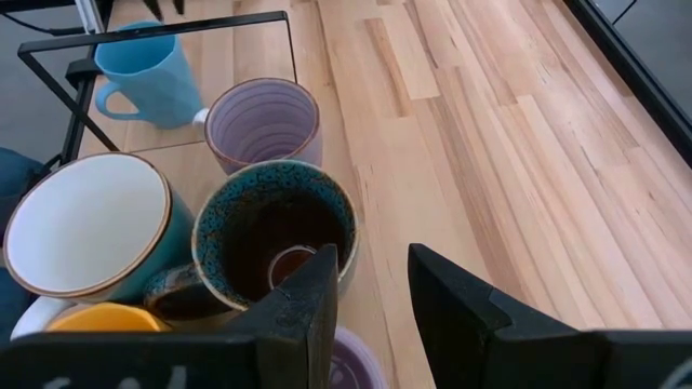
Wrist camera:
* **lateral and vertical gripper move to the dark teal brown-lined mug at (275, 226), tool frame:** left: 7 centimetres, down: 7 centimetres
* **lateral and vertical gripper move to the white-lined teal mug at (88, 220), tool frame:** left: 16 centimetres, down: 3 centimetres
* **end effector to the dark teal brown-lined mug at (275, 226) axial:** 16 centimetres
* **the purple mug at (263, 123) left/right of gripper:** left
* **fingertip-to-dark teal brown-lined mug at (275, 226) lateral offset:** left: 7 centimetres
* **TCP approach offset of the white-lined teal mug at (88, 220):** 9 centimetres
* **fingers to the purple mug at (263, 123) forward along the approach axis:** 21 centimetres
